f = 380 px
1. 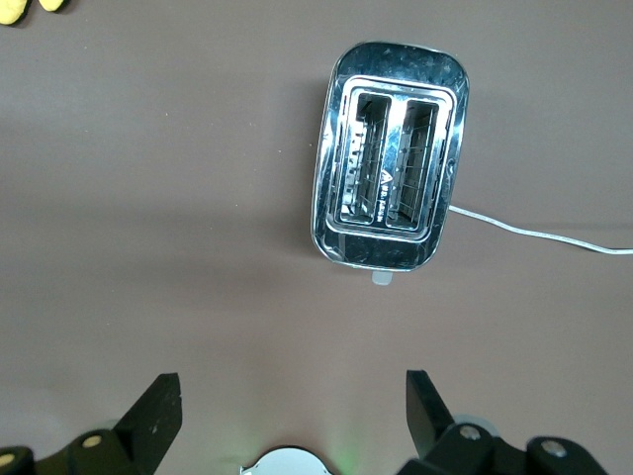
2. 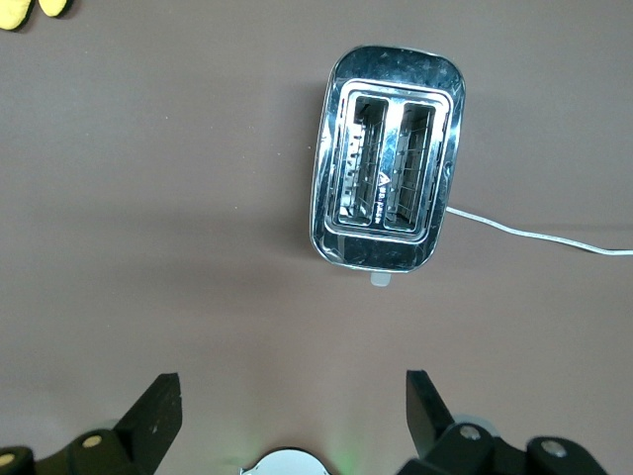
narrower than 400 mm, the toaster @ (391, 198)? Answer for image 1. yes
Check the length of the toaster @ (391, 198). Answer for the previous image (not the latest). approx. 242 mm
